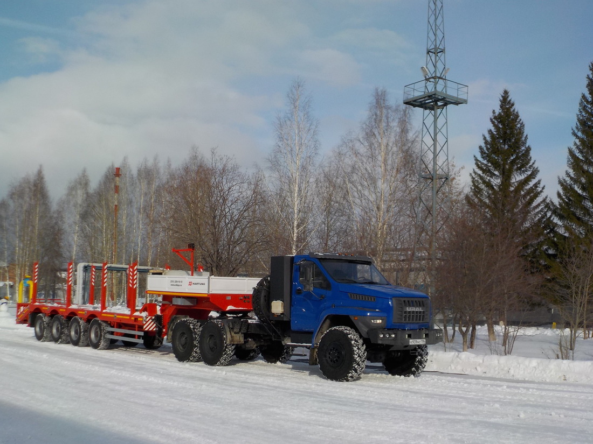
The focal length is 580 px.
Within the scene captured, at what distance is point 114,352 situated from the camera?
16672 millimetres

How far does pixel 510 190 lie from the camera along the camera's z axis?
33406mm

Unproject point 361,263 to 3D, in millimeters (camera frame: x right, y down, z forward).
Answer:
(1449, 919, 12883)

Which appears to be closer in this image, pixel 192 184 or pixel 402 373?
pixel 402 373

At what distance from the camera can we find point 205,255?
88.8ft

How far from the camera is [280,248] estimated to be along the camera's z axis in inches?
1069

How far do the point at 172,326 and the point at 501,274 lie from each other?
10715mm

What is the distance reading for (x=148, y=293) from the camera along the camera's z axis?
15930 mm

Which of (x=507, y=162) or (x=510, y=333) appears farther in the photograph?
(x=507, y=162)

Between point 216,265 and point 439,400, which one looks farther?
point 216,265

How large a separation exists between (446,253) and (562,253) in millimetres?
14854

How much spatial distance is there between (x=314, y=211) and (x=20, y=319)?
17559 mm

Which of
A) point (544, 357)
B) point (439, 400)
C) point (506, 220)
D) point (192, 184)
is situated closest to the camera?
point (439, 400)

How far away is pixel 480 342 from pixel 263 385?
16401 mm

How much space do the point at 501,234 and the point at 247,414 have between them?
15.5 metres

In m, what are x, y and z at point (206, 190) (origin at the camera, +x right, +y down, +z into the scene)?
(-4.34, -1.54, 28.17)

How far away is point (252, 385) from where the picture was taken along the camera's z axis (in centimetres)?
1084

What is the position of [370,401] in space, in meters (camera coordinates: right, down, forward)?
(1.16, 2.84, 9.20)

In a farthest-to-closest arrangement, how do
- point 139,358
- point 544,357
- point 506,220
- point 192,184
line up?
1. point 192,184
2. point 506,220
3. point 544,357
4. point 139,358

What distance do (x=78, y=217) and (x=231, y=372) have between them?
43938mm

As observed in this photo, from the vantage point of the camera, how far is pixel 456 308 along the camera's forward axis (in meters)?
19.7

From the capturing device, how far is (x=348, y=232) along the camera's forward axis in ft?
99.8

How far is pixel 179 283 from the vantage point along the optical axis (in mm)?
15008
